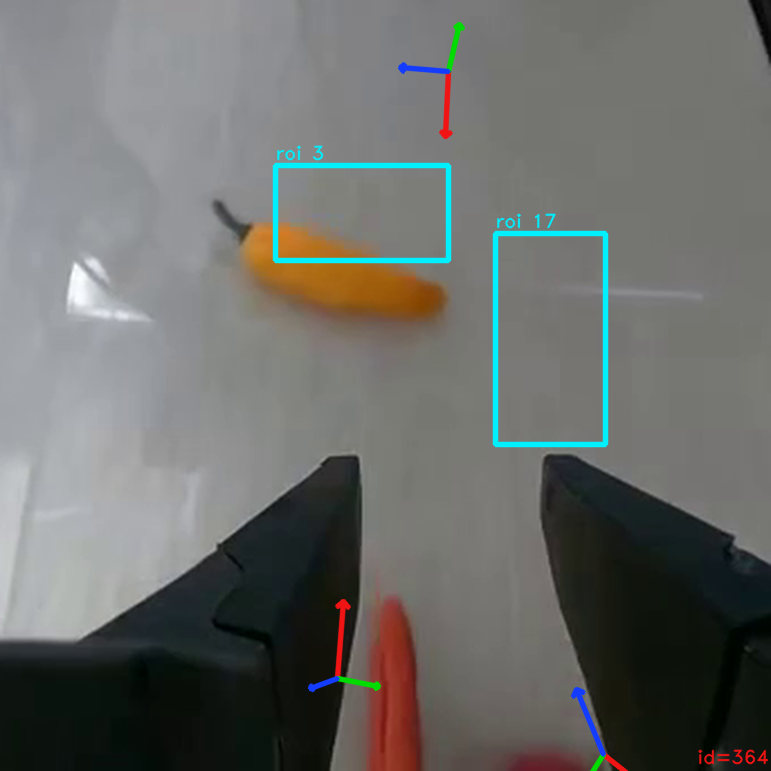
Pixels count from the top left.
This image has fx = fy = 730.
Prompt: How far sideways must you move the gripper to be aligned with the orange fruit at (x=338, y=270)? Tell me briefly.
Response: Approximately 2.3 cm left.

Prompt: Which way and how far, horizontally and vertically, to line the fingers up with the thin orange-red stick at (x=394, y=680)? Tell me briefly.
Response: Roughly 0.8 cm left and 6.0 cm down.

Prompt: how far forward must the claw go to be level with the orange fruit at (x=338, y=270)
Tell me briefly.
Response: Around 8.9 cm forward.

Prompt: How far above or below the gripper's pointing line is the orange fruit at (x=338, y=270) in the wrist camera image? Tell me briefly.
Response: Should be 1.6 cm up.

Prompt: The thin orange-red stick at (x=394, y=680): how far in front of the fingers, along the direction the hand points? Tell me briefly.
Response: 2.8 cm forward.

